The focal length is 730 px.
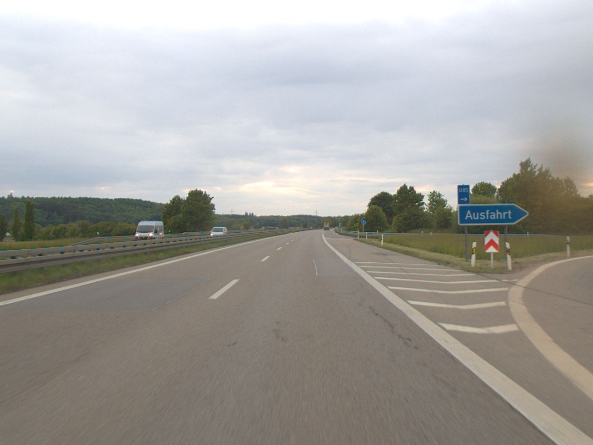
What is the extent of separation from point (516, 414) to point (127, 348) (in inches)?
201

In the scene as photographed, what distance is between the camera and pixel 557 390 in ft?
22.4

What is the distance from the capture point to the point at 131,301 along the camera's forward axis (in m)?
15.1

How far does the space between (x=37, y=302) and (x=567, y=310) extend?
408 inches

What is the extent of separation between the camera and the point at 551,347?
9.30 metres

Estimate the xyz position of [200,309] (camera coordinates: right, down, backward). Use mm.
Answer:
(-1759, 1532, -13579)

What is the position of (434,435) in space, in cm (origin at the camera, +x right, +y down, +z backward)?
(103, 151, -541)

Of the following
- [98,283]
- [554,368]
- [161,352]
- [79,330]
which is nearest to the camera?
[554,368]

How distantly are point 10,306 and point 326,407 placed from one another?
388 inches

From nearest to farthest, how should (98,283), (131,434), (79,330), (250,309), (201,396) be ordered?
1. (131,434)
2. (201,396)
3. (79,330)
4. (250,309)
5. (98,283)

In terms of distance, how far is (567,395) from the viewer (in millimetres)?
6660

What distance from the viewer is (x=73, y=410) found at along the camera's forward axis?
6.16 m

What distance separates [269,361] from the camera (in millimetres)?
8406

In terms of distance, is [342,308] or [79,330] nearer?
[79,330]

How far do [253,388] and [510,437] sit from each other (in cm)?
255

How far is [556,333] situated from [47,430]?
760cm

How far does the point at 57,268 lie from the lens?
23.3 m

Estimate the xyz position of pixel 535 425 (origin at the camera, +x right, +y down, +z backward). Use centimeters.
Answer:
(187, 152, -568)

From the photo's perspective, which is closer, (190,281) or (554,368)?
(554,368)

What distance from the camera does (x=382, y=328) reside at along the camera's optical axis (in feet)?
36.4

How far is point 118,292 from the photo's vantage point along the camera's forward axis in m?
16.9

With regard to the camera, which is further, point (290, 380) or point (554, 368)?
point (554, 368)

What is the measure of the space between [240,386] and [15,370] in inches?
100
